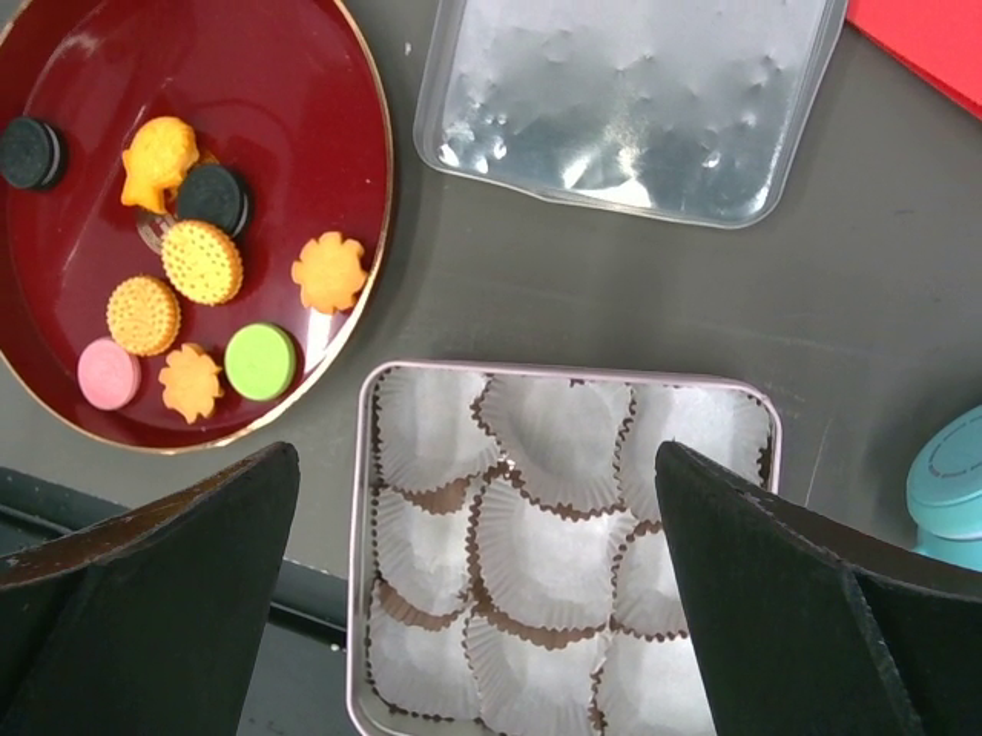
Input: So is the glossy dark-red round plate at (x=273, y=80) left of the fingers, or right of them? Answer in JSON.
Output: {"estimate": "left"}
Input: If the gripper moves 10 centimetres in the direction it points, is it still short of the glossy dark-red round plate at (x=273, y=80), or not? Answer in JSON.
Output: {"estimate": true}
